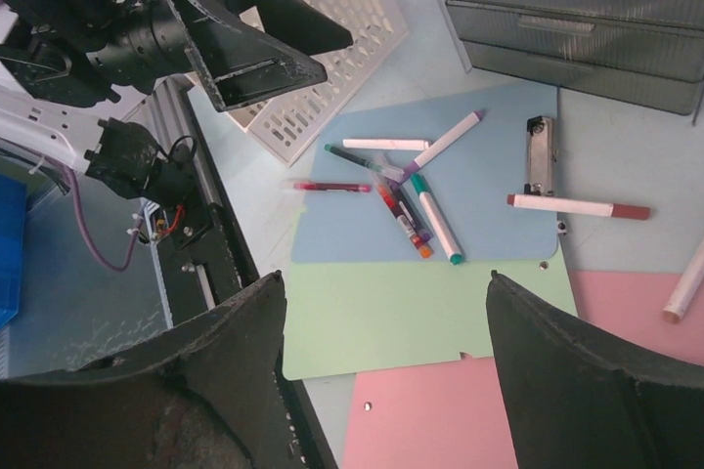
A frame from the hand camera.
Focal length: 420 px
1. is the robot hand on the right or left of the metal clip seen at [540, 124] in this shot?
left
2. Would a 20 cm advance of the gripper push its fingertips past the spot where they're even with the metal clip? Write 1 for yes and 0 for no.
0
